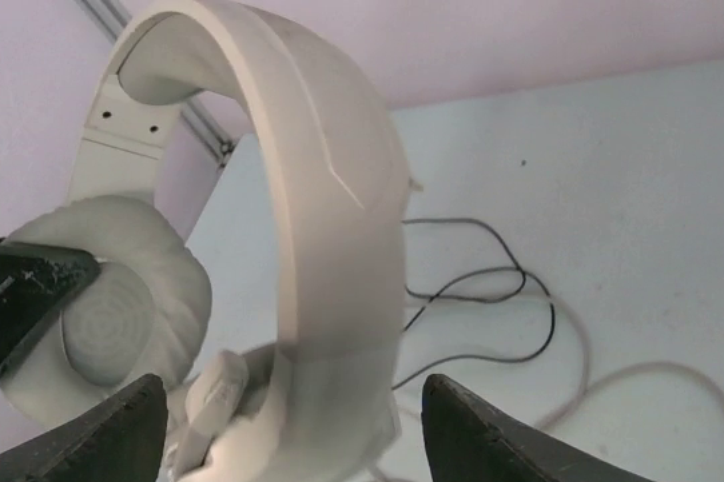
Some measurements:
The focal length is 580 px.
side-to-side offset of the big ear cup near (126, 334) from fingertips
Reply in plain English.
Looks like 7.2 centimeters to the left.
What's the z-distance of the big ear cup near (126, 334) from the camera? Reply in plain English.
The big ear cup near (126, 334) sits about 25.0 centimeters away.
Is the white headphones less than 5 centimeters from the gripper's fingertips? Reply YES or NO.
YES.
